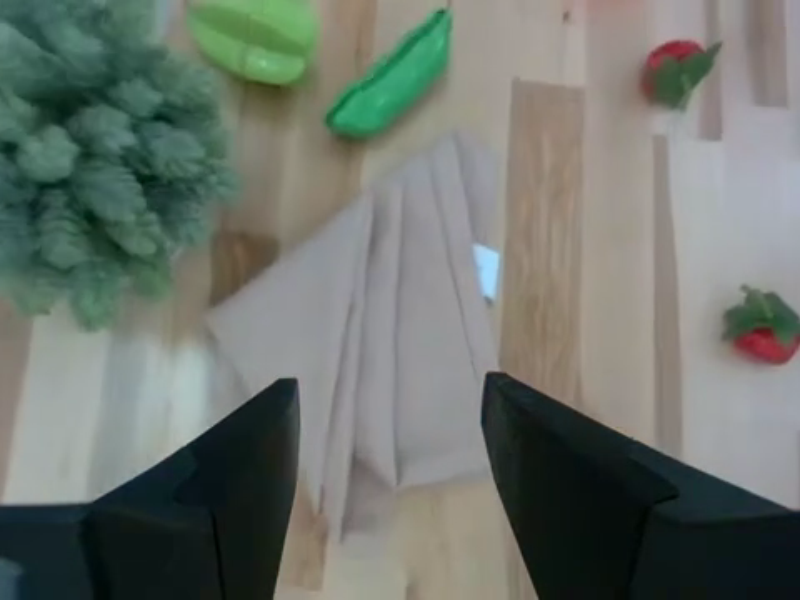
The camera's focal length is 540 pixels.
Prompt: So in this frame, is the gripper off to the right or the left of the white tag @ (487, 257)?
Response: Left.

Prompt: Which way does the strawberry @ (769, 330) need to move, left or right, to be horizontally centred in the photo?
Response: Left.

